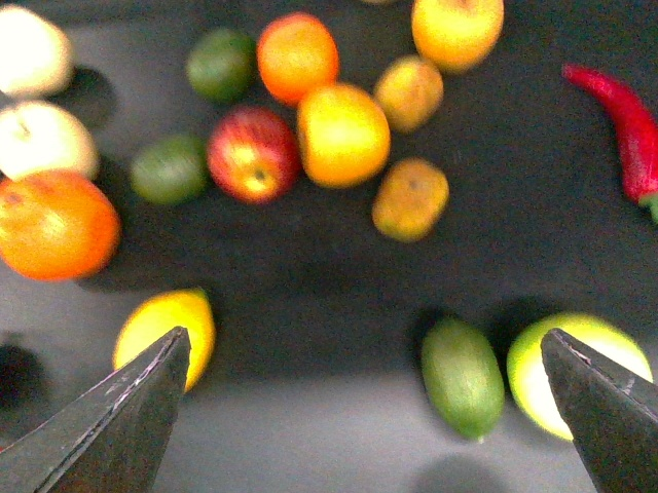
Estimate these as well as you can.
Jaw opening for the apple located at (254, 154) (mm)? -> ~70 mm.
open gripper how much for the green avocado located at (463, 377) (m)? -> ~0.048 m.
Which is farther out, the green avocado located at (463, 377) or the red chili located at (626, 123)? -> The red chili.
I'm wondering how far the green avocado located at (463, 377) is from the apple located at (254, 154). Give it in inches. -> ~8.4 in.
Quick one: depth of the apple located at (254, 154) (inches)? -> ~12.1 in.
